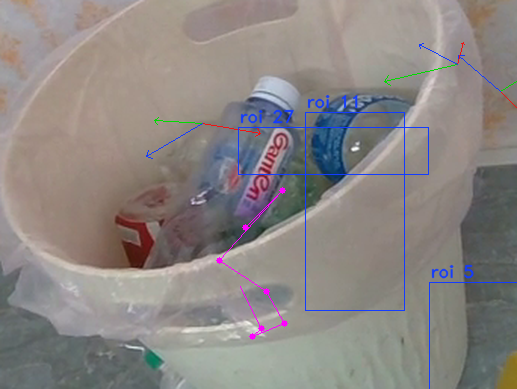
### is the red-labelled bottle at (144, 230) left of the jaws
yes

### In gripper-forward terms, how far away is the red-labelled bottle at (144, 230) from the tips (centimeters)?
26.8cm from the fingertips.

